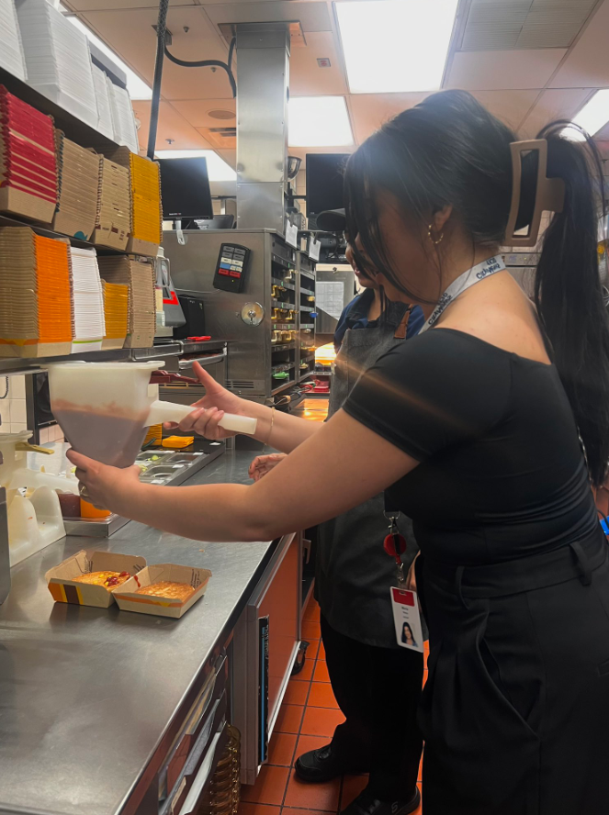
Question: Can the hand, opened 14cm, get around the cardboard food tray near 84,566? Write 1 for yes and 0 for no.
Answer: 1

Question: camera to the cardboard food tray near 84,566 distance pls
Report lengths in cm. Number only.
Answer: 125.7

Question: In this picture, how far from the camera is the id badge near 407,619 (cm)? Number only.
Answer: 123.7

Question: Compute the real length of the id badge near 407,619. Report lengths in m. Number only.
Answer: 0.094

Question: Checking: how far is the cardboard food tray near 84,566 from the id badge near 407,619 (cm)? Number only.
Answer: 49.3

